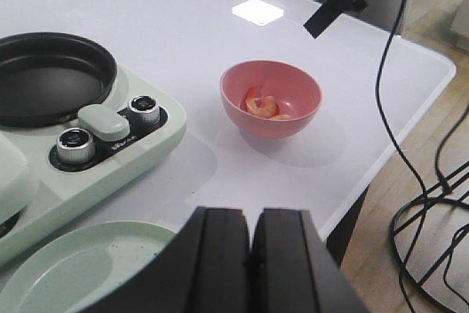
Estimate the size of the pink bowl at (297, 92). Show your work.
Real size ≈ 13.3 cm
Edge pixels: (222, 99), (321, 99)
Size in the image = 321 - 222 = 99 px
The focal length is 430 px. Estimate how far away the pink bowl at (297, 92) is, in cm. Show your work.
Distance from the camera = focal length · real size / size in the image = 430 · 13.3 / 99 = 57.8 cm
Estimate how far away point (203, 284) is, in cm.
8.2
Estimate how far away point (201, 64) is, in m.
0.691
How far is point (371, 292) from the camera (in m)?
1.298
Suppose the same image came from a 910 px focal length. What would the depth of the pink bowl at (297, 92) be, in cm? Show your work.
Distance from the camera = focal length · real size / size in the image = 910 · 13.3 / 99 = 122.3 cm
